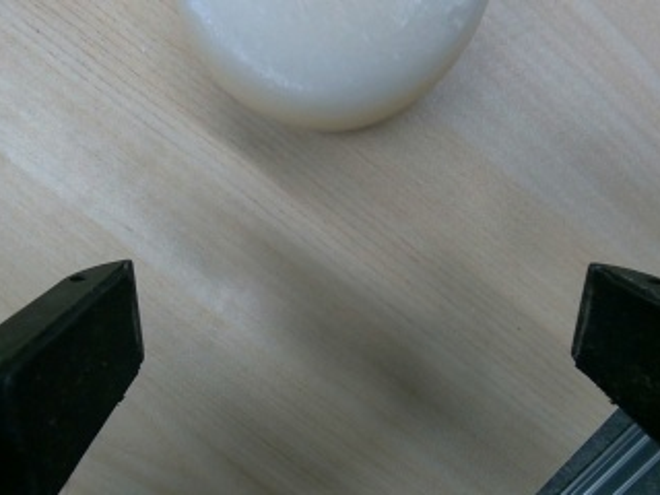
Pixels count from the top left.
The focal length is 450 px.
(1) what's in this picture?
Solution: Two black gripper fingers are spread over a light wood-grain surface, with a smooth, whitish rounded object partly cut off at the top edge.
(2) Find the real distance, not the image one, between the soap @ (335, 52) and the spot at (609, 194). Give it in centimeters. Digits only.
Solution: 9.0
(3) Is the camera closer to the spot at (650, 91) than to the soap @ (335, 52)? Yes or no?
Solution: no
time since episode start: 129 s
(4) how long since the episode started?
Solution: It's been 129 s since the episode started.
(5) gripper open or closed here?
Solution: open
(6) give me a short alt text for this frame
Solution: Wrist view of pale rounded object on wood
